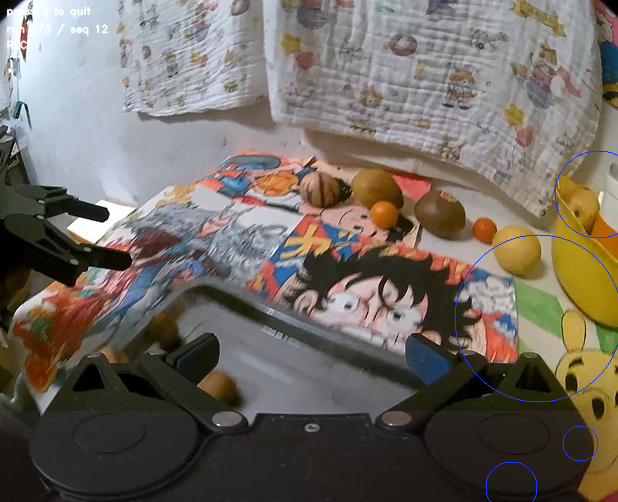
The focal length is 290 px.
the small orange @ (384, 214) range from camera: 34 centimeters.
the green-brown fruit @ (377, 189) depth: 35 centimeters.
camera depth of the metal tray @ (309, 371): 21 centimeters.
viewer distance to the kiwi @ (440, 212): 32 centimeters.
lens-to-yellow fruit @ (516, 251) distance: 26 centimeters.
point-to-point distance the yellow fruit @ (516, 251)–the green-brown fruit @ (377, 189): 19 centimeters.
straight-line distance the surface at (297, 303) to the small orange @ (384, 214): 16 centimeters.
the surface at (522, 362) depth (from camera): 7 centimeters.
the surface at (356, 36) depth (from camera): 29 centimeters.
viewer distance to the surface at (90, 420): 4 centimeters.
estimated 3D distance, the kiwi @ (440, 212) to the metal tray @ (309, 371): 23 centimeters.
